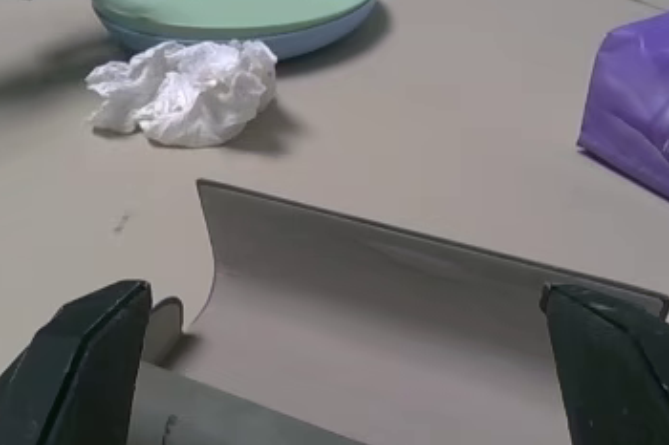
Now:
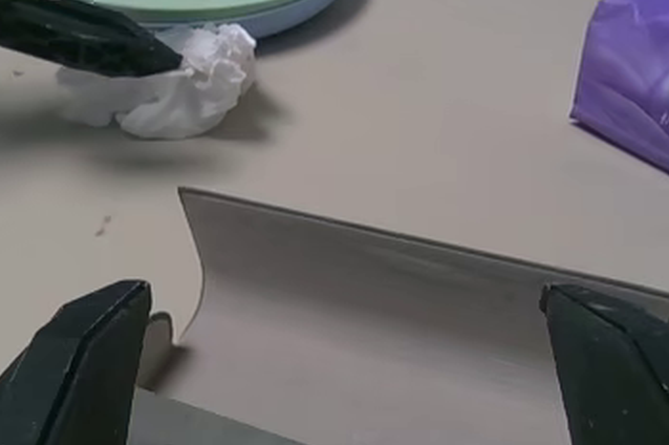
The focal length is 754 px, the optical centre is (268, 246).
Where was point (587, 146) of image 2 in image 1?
[592, 172]
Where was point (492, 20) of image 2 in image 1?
[506, 53]
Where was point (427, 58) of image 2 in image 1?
[441, 85]
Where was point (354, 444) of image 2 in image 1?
[351, 431]
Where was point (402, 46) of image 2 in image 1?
[418, 73]
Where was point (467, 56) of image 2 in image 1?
[480, 85]
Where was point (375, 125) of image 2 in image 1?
[388, 143]
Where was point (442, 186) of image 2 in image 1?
[449, 202]
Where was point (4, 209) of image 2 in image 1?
[28, 202]
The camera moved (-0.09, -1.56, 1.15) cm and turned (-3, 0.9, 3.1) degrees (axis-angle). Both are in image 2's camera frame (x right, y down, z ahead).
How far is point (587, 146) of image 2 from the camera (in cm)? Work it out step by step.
In image 1: (592, 172)
Lens distortion: small
With the camera's turn undone = (592, 172) rotated by (3, -0.9, -3.1) degrees = (575, 115)
Parallax in y = 115 - 146 = -31 px
Pixels from centre = 115 - 246 = -131 px
Depth = (focal length * move down - pixels from centre * move ahead) / parallax = (754 * (-1.56) - (-131) * 1.15) / (-31) = (-1176.24 - (-150.65)) / (-31) = -1025.59 / (-31) = 33.1 cm
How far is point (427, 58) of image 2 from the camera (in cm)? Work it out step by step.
In image 1: (441, 85)
Lens distortion: small
With the camera's turn undone = (441, 85) rotated by (3, -0.9, -3.1) degrees = (421, 35)
Parallax in y = 35 - 58 = -23 px
Pixels from centre = 35 - 246 = -211 px
Depth = (focal length * move down - pixels from centre * move ahead) / parallax = (754 * (-1.56) - (-211) * 1.15) / (-23) = (-1176.24 - (-242.65)) / (-23) = -933.59 / (-23) = 40.6 cm
